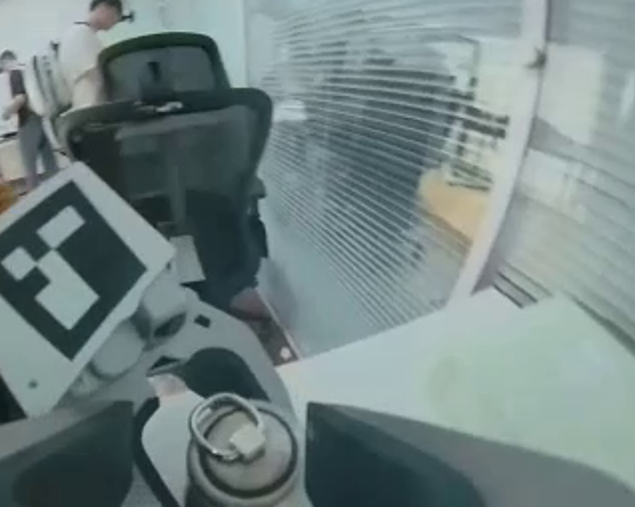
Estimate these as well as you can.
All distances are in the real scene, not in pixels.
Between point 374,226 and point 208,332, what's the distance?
about 62.9 cm
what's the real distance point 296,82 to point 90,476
about 99.8 cm
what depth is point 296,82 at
about 86.4 cm
